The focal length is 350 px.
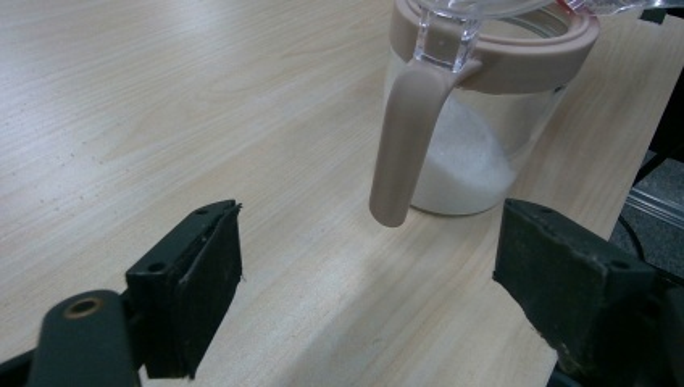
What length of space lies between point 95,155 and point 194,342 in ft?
0.61

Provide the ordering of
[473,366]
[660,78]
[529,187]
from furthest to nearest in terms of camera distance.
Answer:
[660,78], [529,187], [473,366]

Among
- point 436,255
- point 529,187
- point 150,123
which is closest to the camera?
point 436,255

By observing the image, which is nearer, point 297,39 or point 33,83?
point 33,83

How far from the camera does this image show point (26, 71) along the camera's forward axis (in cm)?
26.2

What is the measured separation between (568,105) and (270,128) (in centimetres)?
22.3

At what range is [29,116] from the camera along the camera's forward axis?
226 millimetres

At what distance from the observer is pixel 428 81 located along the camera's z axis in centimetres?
11.2

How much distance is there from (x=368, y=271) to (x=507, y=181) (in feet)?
0.29

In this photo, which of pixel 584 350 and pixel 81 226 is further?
pixel 81 226

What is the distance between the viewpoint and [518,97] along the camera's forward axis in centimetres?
13.2

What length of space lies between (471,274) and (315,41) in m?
0.25

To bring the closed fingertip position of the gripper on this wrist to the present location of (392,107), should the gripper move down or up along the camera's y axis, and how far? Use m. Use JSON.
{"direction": "up", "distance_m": 0.036}

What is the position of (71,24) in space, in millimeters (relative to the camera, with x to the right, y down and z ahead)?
(-249, -156, 321)

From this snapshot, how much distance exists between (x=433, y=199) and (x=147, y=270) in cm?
14.2

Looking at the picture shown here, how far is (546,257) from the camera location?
0.08m

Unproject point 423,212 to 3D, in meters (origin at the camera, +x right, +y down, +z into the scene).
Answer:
(0.045, 0.010, 0.188)

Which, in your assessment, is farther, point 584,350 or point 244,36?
point 244,36

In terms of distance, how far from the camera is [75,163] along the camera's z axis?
19.9 cm

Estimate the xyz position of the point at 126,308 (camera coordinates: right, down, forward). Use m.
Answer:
(-0.040, 0.022, 0.065)

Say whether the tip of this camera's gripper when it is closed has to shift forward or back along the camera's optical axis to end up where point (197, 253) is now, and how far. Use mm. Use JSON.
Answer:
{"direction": "back", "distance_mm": 40}

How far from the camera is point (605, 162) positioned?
22.1cm

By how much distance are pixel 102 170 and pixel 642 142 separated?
34.4 centimetres

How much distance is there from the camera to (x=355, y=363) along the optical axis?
0.441 ft

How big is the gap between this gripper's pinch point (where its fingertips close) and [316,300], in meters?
0.06

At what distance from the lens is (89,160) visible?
202mm

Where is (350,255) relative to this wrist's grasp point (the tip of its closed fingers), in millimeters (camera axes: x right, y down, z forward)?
(-6, 24, 56)
